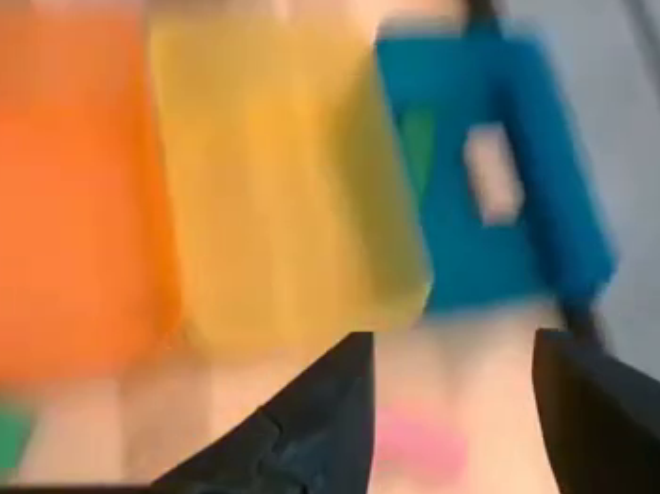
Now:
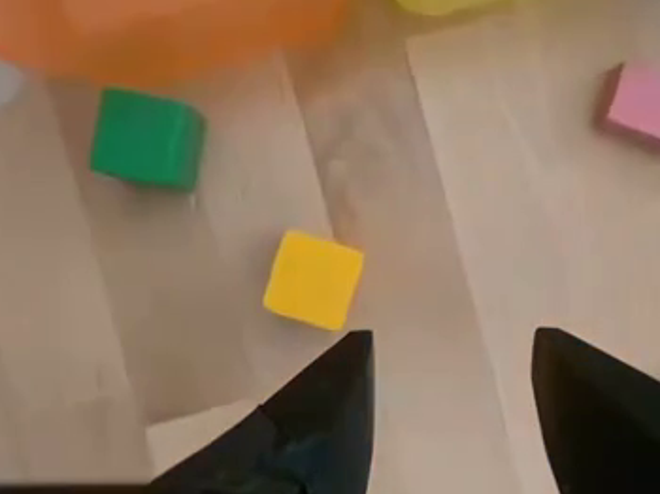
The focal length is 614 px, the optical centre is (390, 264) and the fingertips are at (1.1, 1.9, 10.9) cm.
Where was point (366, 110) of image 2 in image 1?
[171, 407]
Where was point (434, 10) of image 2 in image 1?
[230, 341]
